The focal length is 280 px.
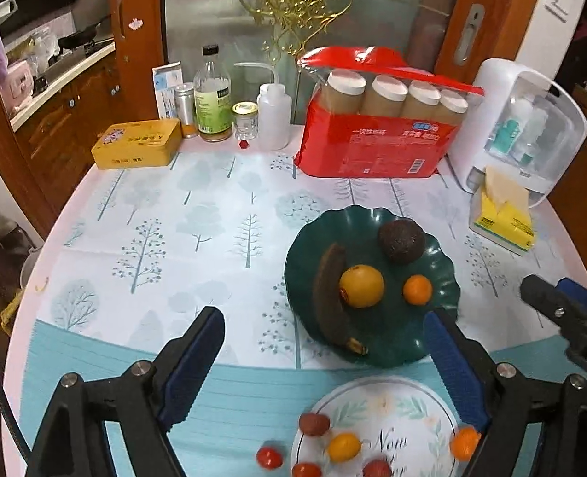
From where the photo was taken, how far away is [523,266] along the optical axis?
402mm

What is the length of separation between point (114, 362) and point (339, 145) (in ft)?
1.459

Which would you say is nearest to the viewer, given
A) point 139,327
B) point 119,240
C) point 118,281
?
point 139,327

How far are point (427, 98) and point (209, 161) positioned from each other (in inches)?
15.59

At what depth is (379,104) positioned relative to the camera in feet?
1.213

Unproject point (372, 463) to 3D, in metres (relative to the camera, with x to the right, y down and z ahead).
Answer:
(0.074, 0.233, 0.214)

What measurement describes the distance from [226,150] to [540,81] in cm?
64.1

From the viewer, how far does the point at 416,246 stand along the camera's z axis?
35.3 centimetres

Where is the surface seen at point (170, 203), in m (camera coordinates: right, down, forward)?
(-0.205, -0.056, 0.436)

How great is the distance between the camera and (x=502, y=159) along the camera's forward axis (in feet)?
1.345

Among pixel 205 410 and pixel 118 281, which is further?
pixel 118 281

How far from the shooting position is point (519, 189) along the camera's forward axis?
0.414m

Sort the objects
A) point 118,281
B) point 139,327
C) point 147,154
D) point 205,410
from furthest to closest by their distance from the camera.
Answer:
1. point 147,154
2. point 118,281
3. point 139,327
4. point 205,410

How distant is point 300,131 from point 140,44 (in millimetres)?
423

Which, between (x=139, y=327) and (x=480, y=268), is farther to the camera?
(x=480, y=268)

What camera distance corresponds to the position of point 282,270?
376mm

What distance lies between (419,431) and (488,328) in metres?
0.188

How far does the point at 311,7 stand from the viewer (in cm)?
41.2

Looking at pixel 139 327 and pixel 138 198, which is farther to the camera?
pixel 138 198

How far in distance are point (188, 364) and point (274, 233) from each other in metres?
0.336

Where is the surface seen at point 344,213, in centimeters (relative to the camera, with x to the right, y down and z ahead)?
(7.5, -3.6, 41.4)

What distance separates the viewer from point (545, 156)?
1.291 feet

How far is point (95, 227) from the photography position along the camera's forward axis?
1.295 feet
